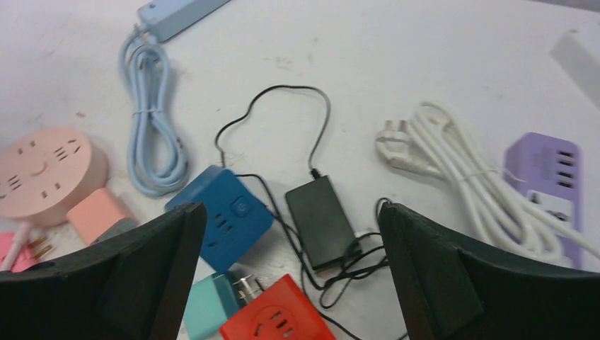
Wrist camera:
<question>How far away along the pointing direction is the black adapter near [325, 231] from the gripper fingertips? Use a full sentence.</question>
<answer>The approach-axis offset between the TCP and the black adapter near [325, 231] is 4.1 cm.</answer>
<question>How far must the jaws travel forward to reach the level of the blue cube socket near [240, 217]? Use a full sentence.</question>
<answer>In the gripper's forward direction, the gap from the tips to the blue cube socket near [240, 217] measures 4.0 cm.</answer>
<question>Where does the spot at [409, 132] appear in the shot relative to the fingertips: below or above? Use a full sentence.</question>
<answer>The spot at [409, 132] appears above the fingertips in the shot.</answer>
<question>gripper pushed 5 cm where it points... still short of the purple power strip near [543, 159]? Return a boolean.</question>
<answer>true</answer>
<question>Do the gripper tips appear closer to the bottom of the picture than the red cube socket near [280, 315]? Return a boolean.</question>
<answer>False.</answer>
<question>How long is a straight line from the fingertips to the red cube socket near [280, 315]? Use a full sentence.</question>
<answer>The Euclidean distance from the gripper fingertips to the red cube socket near [280, 315] is 9.4 cm.</answer>
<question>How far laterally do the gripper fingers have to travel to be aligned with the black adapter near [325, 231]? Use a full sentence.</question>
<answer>For the fingers to line up with the black adapter near [325, 231], the hand should shift 2.6 cm to the right.</answer>
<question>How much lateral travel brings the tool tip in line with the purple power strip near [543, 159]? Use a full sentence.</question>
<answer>The lateral shift required before the jaws line up with the purple power strip near [543, 159] is 22.6 cm to the right.</answer>
